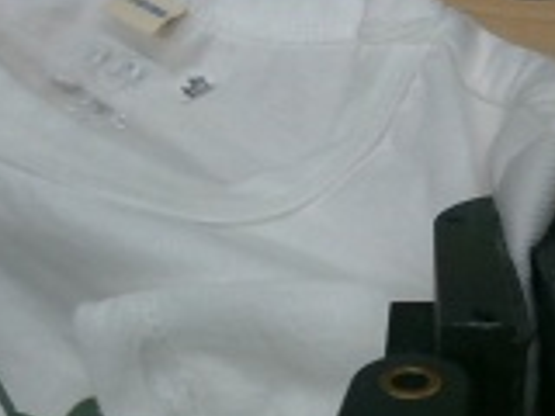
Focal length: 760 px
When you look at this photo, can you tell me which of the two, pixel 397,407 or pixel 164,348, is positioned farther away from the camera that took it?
Pixel 164,348.
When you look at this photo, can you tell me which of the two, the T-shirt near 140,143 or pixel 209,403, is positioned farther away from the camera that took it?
The T-shirt near 140,143.
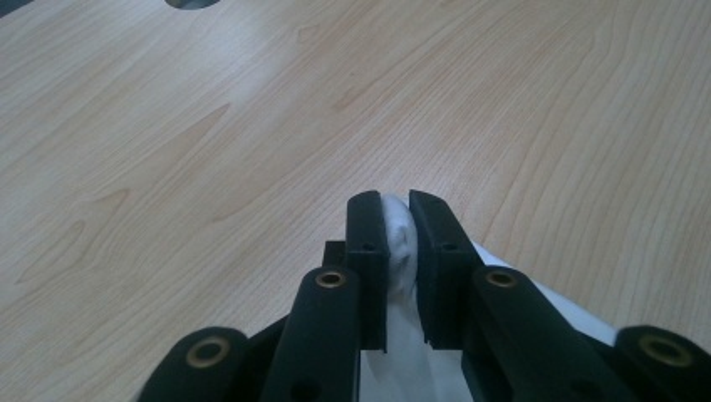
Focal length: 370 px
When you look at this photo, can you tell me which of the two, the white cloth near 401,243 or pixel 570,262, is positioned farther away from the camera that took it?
Pixel 570,262.
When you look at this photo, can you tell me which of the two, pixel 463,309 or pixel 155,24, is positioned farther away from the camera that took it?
Pixel 155,24.
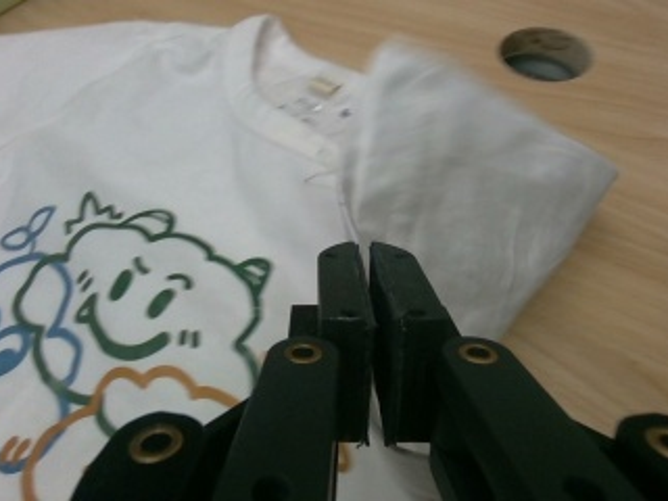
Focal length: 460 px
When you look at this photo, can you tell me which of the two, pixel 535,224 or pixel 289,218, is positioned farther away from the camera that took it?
Pixel 289,218.
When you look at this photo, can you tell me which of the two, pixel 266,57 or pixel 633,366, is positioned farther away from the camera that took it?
Pixel 266,57.
